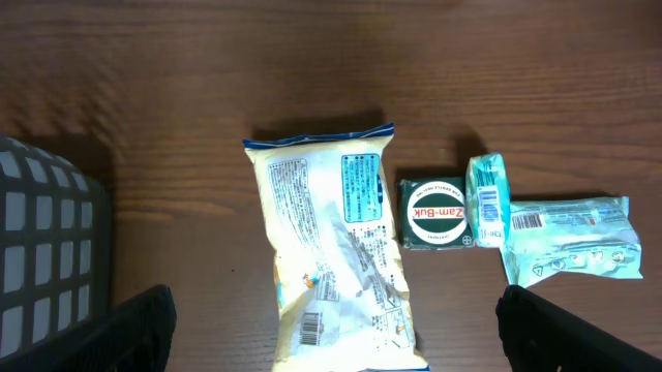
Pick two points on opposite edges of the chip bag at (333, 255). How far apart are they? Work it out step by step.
Actual size: about 11.1 cm
Opposite edges: (275, 263), (399, 247)
Size in the image = sqrt((399 - 275)^2 + (263 - 247)^2) = 125 px
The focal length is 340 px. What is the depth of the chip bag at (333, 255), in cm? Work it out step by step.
Distance = focal length * actual size / size in the image = 340 * 11.1 / 125 = 30.2 cm
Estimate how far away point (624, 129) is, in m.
0.332
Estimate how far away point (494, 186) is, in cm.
26.8
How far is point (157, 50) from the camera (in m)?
0.342
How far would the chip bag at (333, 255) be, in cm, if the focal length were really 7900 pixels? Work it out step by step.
Distance = focal length * actual size / size in the image = 7900 * 11.1 / 125 = 701.5 cm
